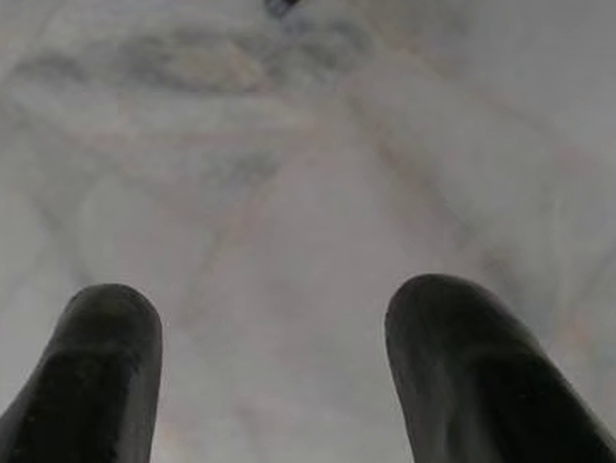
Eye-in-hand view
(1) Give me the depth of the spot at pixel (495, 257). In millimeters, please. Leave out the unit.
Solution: 672
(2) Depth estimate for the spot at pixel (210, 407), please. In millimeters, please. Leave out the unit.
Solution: 667
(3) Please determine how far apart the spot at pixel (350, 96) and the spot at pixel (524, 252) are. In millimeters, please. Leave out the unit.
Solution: 222
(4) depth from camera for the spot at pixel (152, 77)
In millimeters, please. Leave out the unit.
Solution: 746
